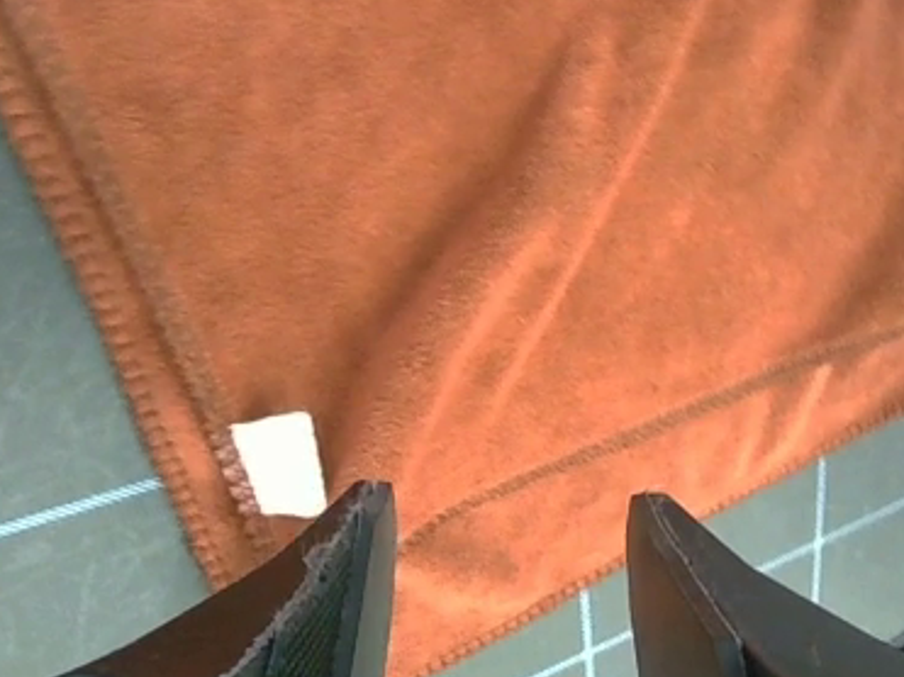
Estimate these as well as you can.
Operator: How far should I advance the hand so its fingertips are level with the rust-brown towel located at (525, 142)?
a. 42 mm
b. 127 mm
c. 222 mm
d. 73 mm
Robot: b
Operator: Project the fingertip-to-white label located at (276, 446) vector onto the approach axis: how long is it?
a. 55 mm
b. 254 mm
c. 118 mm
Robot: a
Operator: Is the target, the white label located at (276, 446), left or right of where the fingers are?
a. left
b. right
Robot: a
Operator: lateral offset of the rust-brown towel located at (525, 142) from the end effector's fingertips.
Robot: 3 mm to the right
